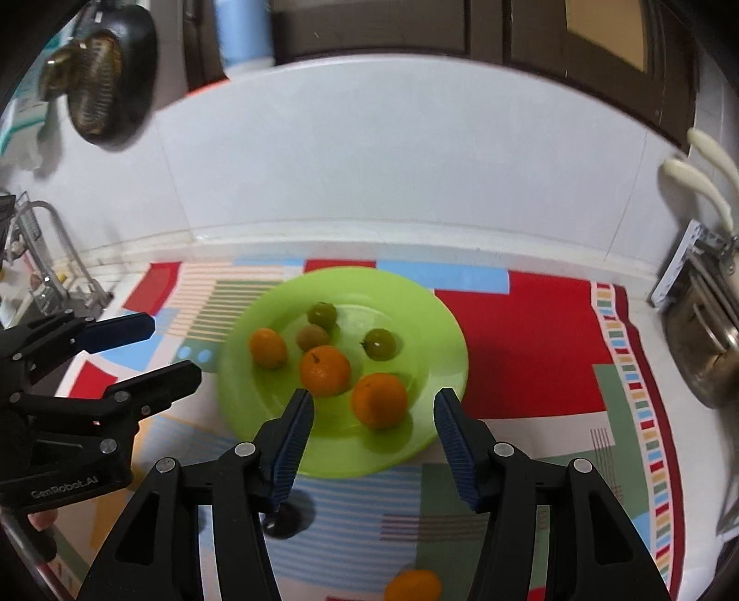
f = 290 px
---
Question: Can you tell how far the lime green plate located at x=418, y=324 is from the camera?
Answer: about 259mm

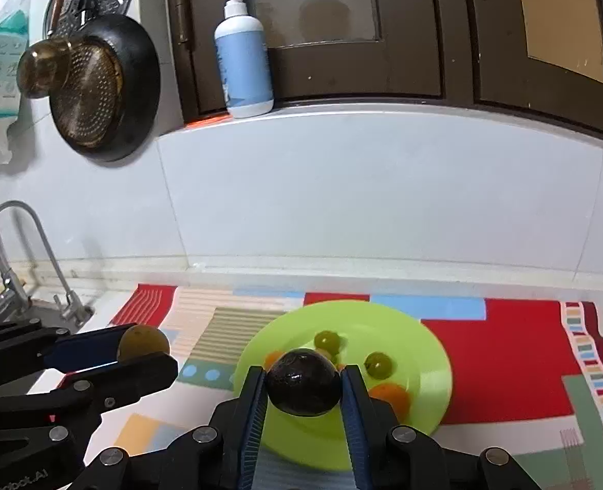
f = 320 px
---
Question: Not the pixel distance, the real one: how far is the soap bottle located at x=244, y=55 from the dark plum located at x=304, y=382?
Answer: about 350mm

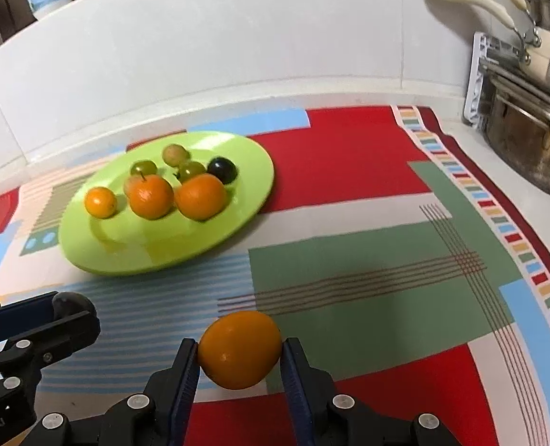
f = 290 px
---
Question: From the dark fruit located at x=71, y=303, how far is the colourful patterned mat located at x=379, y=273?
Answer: about 192mm

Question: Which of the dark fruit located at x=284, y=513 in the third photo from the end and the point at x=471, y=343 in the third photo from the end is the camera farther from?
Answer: the point at x=471, y=343 in the third photo from the end

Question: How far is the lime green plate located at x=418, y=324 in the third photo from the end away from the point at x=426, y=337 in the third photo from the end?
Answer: about 16mm

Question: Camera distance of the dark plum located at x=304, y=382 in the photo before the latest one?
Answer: about 98mm

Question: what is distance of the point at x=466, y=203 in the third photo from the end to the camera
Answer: about 276mm

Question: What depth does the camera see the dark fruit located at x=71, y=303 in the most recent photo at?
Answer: about 122mm

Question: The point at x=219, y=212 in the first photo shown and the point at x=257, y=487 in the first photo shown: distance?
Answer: about 349mm

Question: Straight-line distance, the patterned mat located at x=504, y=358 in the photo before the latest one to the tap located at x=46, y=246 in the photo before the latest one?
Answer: about 661mm

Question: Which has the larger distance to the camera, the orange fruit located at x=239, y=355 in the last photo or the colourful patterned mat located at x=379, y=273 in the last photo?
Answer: the colourful patterned mat

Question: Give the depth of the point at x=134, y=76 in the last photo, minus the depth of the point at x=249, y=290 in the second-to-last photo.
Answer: -119mm

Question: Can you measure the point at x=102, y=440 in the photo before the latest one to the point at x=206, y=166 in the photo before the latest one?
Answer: about 345mm

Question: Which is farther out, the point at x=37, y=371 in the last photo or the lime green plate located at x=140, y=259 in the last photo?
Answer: the lime green plate located at x=140, y=259 in the last photo

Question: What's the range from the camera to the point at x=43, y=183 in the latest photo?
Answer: about 329mm

